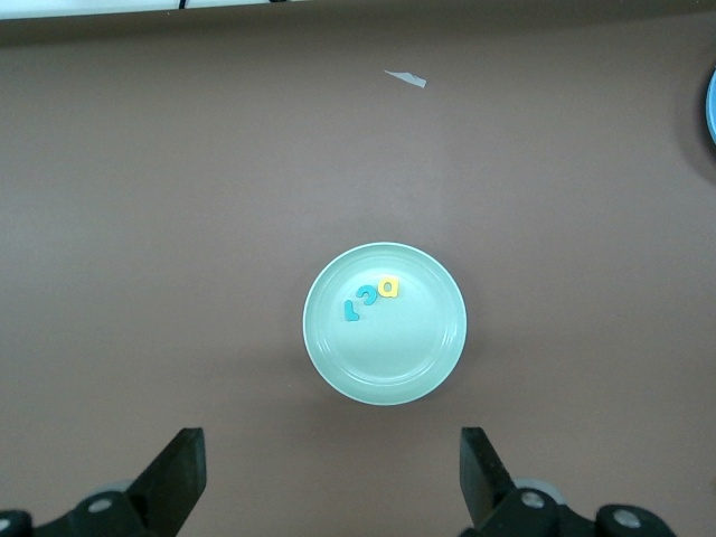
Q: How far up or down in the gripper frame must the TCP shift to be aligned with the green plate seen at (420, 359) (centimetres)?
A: down by 7.8cm
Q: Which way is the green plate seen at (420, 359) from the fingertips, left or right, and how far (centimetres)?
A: right by 8.2cm
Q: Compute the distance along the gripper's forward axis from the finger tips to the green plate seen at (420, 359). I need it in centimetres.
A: 37.0cm
